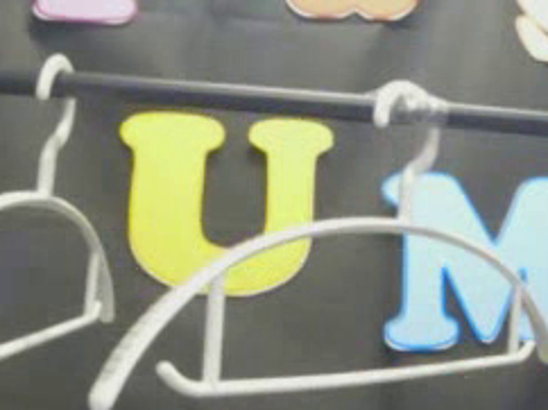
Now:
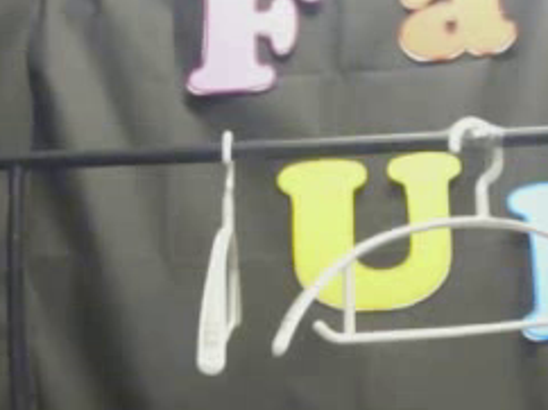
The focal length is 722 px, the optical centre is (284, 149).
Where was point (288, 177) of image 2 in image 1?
[134, 127]
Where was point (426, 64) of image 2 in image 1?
[310, 20]
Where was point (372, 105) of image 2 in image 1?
[240, 56]
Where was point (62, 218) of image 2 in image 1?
out of view
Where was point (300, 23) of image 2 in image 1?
out of view
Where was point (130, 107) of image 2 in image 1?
out of view
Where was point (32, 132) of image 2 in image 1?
out of view
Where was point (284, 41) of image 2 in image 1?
out of view
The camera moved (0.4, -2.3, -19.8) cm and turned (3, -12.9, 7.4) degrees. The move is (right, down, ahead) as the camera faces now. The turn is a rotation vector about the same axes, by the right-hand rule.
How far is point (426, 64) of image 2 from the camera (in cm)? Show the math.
In image 1: (310, 20)
Lens distortion: too large to triangulate
Estimated depth ≈ 140.5 cm
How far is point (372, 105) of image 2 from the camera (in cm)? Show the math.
In image 1: (240, 56)
Lens distortion: too large to triangulate
Estimated depth ≈ 140.1 cm
